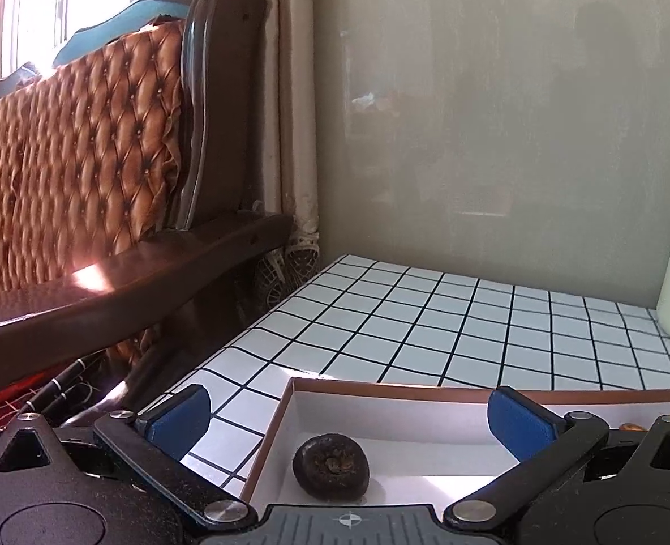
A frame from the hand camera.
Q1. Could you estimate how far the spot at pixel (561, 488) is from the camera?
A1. 0.059 m

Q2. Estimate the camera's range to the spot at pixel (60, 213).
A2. 0.553 m

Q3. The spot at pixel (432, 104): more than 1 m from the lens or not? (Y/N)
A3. N

